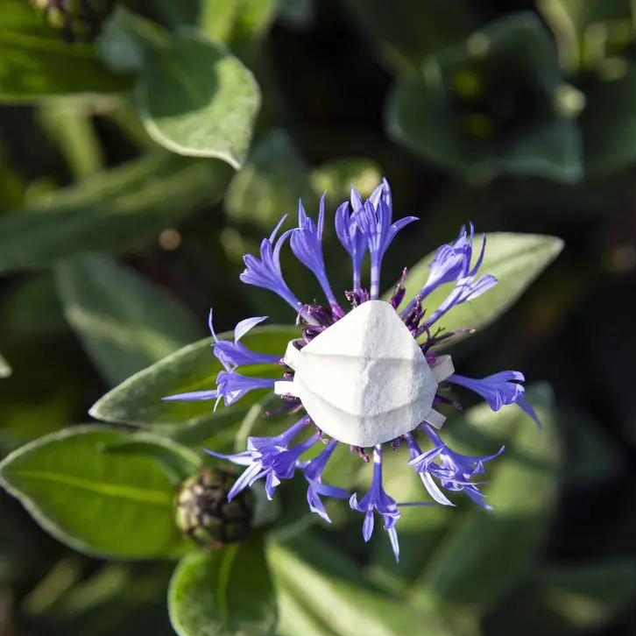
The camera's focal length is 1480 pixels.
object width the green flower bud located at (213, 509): 0.014 meters
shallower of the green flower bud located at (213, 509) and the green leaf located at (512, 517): the green flower bud
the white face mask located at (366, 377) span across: 0.022 meters
